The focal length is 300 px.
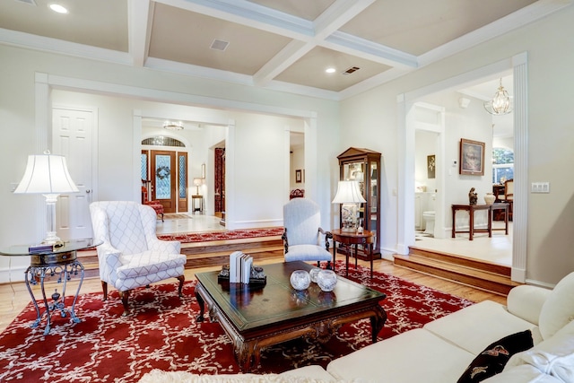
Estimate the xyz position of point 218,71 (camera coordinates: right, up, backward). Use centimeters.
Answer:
(-110, 193, -484)

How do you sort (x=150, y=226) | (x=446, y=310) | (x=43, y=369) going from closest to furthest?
(x=43, y=369)
(x=446, y=310)
(x=150, y=226)

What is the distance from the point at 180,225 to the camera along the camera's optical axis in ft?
24.8

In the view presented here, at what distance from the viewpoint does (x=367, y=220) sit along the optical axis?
201 inches

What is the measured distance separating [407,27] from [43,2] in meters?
3.93

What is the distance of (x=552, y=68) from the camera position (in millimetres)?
3121

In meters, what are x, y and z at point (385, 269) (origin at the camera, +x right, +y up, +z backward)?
(1.45, -1.15, -4.45)

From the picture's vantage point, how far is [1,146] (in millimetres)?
3707

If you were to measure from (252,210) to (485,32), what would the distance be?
5185 mm

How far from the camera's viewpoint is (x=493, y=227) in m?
7.41

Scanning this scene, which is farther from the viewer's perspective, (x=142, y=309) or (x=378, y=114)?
(x=378, y=114)

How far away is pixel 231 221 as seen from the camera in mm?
6660

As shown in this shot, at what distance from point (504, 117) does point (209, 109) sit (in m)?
7.96

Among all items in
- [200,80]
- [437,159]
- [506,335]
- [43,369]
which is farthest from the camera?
[437,159]

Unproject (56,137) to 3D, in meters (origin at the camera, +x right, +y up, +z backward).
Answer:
(-3.96, 0.92, -5.17)

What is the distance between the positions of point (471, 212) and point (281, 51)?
4.73 metres

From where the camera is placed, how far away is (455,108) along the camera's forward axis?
618cm

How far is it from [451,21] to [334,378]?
3.88m

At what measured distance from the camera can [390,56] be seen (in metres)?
4.21

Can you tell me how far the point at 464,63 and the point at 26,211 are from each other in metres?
5.95

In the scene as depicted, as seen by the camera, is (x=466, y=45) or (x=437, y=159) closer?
(x=466, y=45)

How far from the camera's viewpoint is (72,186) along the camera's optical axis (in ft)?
9.24

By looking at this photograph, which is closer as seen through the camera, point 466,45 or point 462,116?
point 466,45
